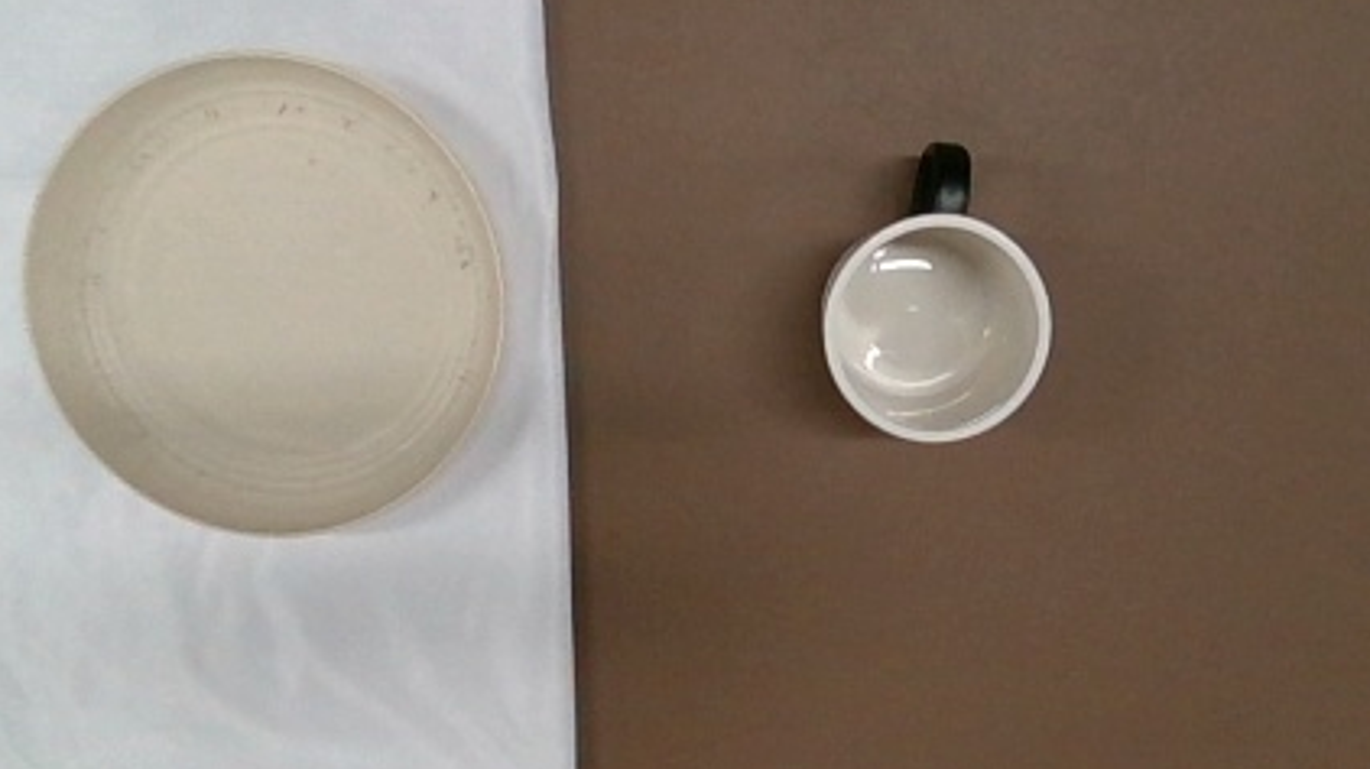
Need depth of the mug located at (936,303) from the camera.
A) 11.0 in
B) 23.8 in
B)
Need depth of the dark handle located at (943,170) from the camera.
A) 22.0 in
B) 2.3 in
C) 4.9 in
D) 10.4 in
A)
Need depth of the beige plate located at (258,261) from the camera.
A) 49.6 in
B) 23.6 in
B)
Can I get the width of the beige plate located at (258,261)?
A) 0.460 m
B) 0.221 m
B)
